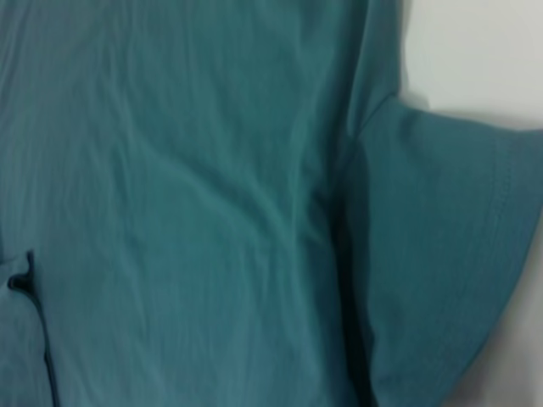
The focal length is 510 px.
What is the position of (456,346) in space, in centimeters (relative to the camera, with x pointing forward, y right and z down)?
(20.8, 7.2, 5.6)

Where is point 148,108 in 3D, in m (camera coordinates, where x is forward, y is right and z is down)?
(0.384, -0.096, -0.072)

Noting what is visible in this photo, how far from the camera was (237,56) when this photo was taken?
321mm

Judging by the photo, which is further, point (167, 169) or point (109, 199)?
point (109, 199)

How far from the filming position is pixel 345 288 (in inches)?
9.54

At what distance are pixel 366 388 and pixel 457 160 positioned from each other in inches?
4.22

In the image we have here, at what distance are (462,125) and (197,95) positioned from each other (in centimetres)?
18.7

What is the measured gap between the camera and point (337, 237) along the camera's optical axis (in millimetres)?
249

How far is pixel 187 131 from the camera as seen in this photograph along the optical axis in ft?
1.138

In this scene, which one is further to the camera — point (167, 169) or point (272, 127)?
point (167, 169)

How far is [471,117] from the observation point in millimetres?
218

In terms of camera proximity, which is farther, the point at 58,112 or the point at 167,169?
the point at 58,112

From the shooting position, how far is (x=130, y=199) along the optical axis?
0.386 meters

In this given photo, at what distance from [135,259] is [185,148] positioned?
9.1 cm

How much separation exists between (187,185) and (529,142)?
0.689 ft

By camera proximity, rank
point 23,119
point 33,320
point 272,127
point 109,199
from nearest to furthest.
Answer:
1. point 272,127
2. point 109,199
3. point 33,320
4. point 23,119

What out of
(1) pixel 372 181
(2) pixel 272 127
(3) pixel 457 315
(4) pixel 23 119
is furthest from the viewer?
(4) pixel 23 119

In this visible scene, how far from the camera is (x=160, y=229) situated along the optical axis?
0.354 meters

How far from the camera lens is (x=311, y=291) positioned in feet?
0.805

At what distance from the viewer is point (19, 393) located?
0.464 meters

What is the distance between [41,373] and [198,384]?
20.9 centimetres

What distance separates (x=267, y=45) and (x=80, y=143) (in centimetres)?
22.6

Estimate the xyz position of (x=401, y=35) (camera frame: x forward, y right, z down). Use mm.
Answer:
(245, 59, -81)
